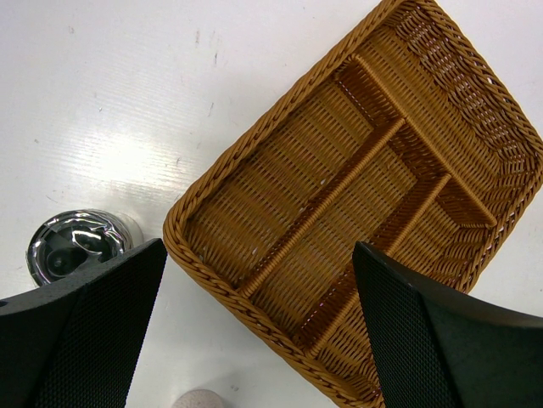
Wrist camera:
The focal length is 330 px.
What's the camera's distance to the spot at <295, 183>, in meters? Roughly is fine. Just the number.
0.37
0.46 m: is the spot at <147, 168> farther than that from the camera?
No
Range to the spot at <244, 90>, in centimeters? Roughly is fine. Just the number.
36
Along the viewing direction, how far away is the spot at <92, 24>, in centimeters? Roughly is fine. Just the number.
32
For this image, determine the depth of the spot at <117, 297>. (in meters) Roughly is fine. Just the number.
0.11
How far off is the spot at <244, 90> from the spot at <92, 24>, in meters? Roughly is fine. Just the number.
0.16
